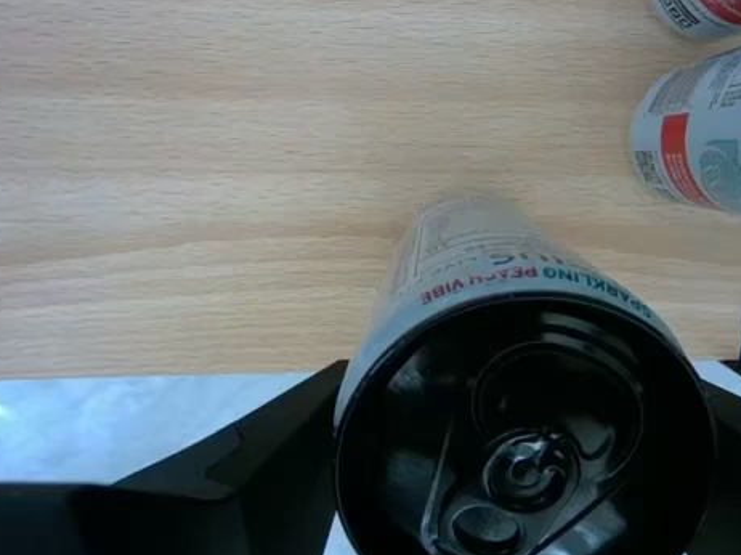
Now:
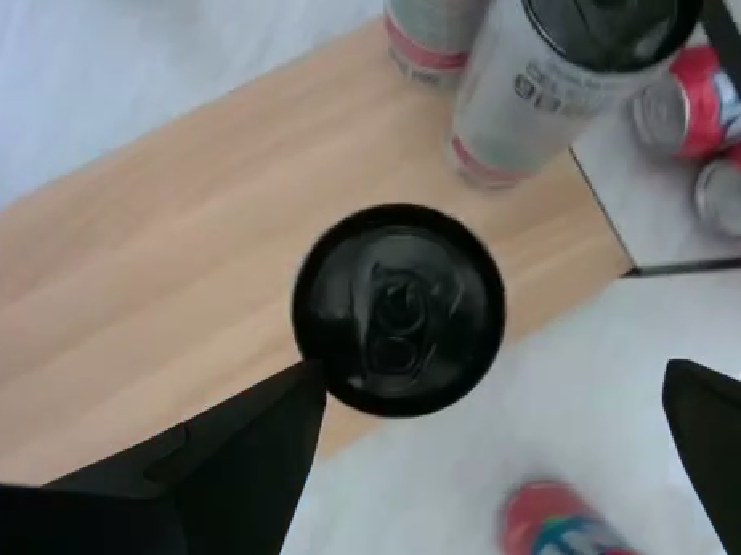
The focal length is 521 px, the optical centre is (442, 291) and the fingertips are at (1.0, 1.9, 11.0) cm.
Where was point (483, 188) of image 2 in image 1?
[654, 186]
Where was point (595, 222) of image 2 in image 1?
[738, 292]
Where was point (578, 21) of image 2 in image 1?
out of view
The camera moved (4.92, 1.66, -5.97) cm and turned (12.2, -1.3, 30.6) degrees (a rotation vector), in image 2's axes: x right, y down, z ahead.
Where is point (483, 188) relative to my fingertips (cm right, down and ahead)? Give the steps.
Match in image 1: (654, 186)
Lens distortion: small
Corrected for the turn = (654, 186) rotated by (-12.2, 1.3, -30.6) degrees = (606, 200)
Disparity in x = 606 - 483 = 123 px
Pixels from centre = 606 - 442 = 164 px
Depth = (focal length * move right - pixels from centre * move ahead) / disparity = (521 * 4.92 - 164 * (-5.97)) / 123 = (2563.32 - (-979.08)) / 123 = 3542.4 / 123 = 28.8 cm
Right of the camera = (x - centre x) * depth / focal length = (483 - 442) * 28.8 / 521 = 2.3 cm
Down from the camera = (y - centre y) * depth / focal length = (188 - 291) * 28.8 / 521 = -5.7 cm
Offset = (right, down, depth) - fingertips = (2.3, -5.7, 28.8) - (1.0, 1.9, 11.0) = (1.3, -7.6, 17.8) cm
Between the fingers? no
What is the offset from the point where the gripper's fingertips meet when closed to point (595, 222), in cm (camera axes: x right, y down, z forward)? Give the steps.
Match in image 1: (738, 292)
Lens distortion: small
Corrected for the turn = (738, 292) rotated by (-12.2, 1.3, -30.6) degrees = (738, 243)
Disparity in x = 738 - 595 = 143 px
Pixels from centre = 738 - 442 = 296 px
Depth = (focal length * move right - pixels from centre * move ahead) / disparity = (521 * 4.92 - 296 * (-5.97)) / 143 = (2563.32 - (-1767.12)) / 143 = 4330.44 / 143 = 30.3 cm
Right of the camera = (x - centre x) * depth / focal length = (595 - 442) * 30.3 / 521 = 8.9 cm
Down from the camera = (y - centre y) * depth / focal length = (222 - 291) * 30.3 / 521 = -4.0 cm
Offset = (right, down, depth) - fingertips = (8.9, -4.0, 30.3) - (1.0, 1.9, 11.0) = (7.9, -5.9, 19.3) cm
Between the fingers? no
